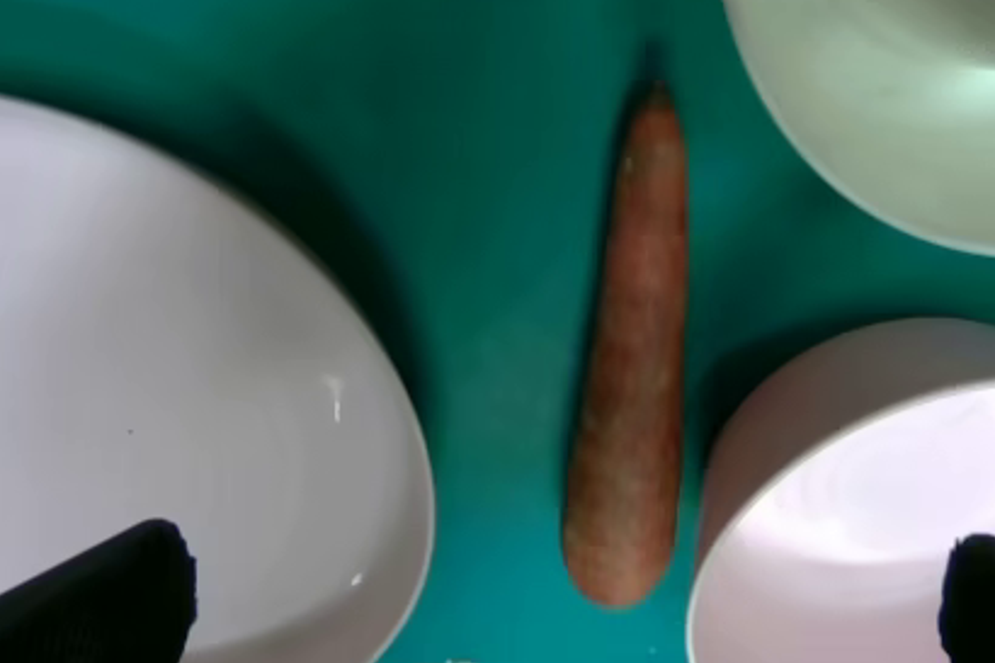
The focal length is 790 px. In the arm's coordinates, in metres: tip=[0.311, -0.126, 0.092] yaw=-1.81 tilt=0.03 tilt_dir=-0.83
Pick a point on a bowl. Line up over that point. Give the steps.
Bowl: pixel (933, 433)
Where the gripper would land: (560, 263)
Gap right in the image ~ 0.096 m
Gap up in the image ~ -0.047 m
Image right, in the arm's axes = (cos(yaw), sin(yaw)) = (cos(-1.81), sin(-1.81)) = (-0.237, -0.972)
Image up, in the arm's axes = (-sin(yaw), cos(yaw)) = (0.972, -0.237)
Move = gap right * image right + gap up * image up = 0.096 * (-0.237, -0.972) + (-0.047) * (0.972, -0.237) = (-0.068, -0.082) m
Target = tip + move = (0.311, -0.126) + (-0.068, -0.082) = (0.243, -0.208) m
Length of the move = sqrt((-0.068)**2 + (-0.082)**2) = 0.107 m
Lined up already (within 0.02 m)? 0.107 >= 0.02, so no
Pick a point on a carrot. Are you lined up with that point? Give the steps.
Carrot: pixel (624, 469)
Where the gripper would land: (560, 263)
Gap right in the image ~ 0.015 m
Gap up in the image ~ -0.041 m
Image right, in the arm's axes = (cos(yaw), sin(yaw)) = (cos(-1.81), sin(-1.81)) = (-0.237, -0.972)
Image up, in the arm's axes = (-sin(yaw), cos(yaw)) = (0.972, -0.237)
Move = gap right * image right + gap up * image up = 0.015 * (-0.237, -0.972) + (-0.041) * (0.972, -0.237) = (-0.043, -0.005) m
Target = tip + move = (0.311, -0.126) + (-0.043, -0.005) = (0.268, -0.131) m
Length of the move = sqrt((-0.043)**2 + (-0.005)**2) = 0.043 m
Lined up (within 0.02 m)? 0.043 >= 0.02, so no
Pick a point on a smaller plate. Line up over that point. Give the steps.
Smaller plate: pixel (91, 365)
Where the gripper would land: (560, 263)
Gap right in the image ~ -0.112 m
Gap up in the image ~ -0.025 m
Image right, in the arm's axes = (cos(yaw), sin(yaw)) = (cos(-1.81), sin(-1.81)) = (-0.237, -0.972)
Image up, in the arm's axes = (-sin(yaw), cos(yaw)) = (0.972, -0.237)
Move = gap right * image right + gap up * image up = -0.112 * (-0.237, -0.972) + (-0.025) * (0.972, -0.237) = (0.002, 0.115) m
Target = tip + move = (0.311, -0.126) + (0.002, 0.115) = (0.313, -0.011) m
Length of the move = sqrt(0.002**2 + 0.115**2) = 0.115 m
Lined up already (within 0.02 m)? 0.115 >= 0.02, so no
